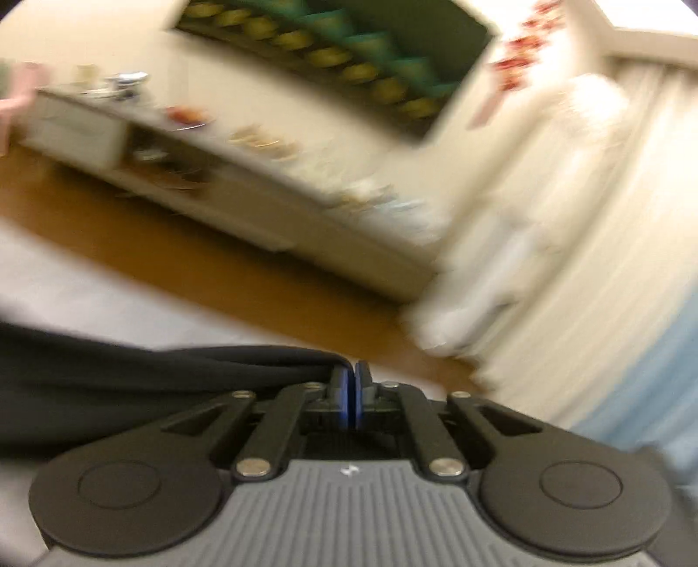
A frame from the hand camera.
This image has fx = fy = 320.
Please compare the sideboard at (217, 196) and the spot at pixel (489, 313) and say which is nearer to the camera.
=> Of the sideboard at (217, 196) and the spot at pixel (489, 313), nearest the camera position is the sideboard at (217, 196).
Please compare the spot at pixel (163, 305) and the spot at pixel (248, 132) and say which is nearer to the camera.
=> Of the spot at pixel (163, 305) and the spot at pixel (248, 132), nearest the camera position is the spot at pixel (163, 305).
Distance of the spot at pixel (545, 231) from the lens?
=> Measured from the camera, the spot at pixel (545, 231) is 1220mm away.
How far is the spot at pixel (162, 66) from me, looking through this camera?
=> The distance between the camera and the spot at pixel (162, 66) comes out to 1018mm.
